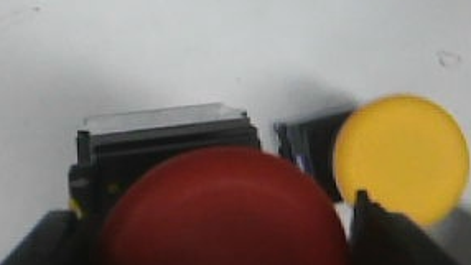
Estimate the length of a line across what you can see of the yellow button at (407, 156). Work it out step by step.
Physical size ≈ 3.7 cm
Edge pixels: (338, 135), (466, 174)
Apparent size = √((466 − 338)² + (174 − 135)²) = 134 px
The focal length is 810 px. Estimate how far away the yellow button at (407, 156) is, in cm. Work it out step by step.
Depth = focal length × physical size ÷ apparent size = 810 × 3.7 ÷ 134 = 22.4 cm
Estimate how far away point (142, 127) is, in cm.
15.7
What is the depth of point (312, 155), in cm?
24.8
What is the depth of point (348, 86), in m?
0.292
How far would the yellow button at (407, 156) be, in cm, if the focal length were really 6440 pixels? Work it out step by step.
Depth = focal length × physical size ÷ apparent size = 6440 × 3.7 ÷ 134 = 177.8 cm
